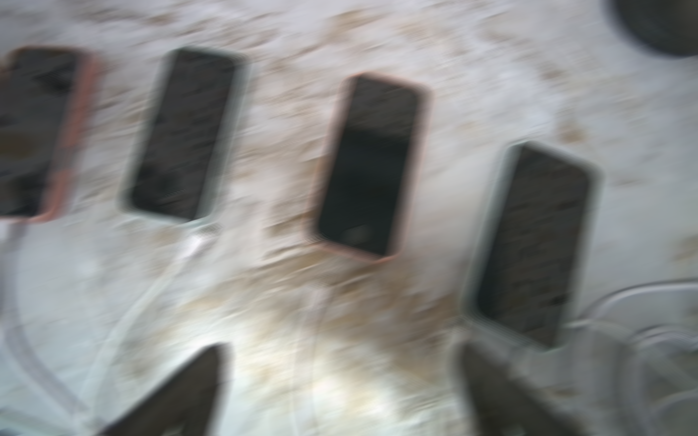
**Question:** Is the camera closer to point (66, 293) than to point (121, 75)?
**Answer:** Yep.

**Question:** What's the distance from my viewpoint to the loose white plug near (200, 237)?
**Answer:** About 0.200m.

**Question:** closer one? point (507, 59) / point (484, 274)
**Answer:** Point (484, 274).

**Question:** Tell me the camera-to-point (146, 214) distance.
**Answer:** About 0.197m.

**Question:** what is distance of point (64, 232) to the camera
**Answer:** About 0.203m.

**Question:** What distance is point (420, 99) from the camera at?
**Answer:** About 0.215m.

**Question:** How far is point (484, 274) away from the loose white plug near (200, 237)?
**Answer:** About 0.228m.

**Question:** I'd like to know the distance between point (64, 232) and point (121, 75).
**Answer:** About 0.142m.

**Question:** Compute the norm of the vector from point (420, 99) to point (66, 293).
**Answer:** About 0.328m.

